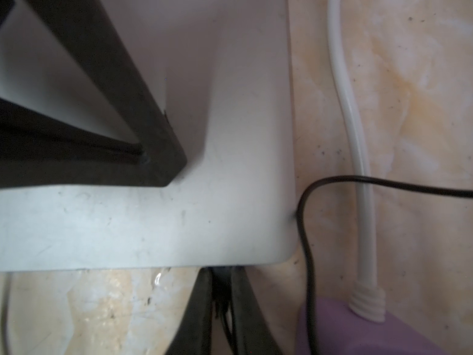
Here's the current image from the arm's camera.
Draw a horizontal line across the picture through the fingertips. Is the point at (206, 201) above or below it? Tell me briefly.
In the picture, the point at (206, 201) is above the fingertips.
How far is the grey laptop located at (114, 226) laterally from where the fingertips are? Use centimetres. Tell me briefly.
4.7 centimetres left, more or less.
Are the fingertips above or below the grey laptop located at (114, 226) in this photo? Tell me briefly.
The fingertips appear below the grey laptop located at (114, 226) in the photo.
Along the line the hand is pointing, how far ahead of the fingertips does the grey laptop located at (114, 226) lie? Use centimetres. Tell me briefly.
Something like 0.8 centimetres.
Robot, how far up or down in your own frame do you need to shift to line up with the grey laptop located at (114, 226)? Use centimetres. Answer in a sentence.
Moving 2.6 centimetres up aligns it.
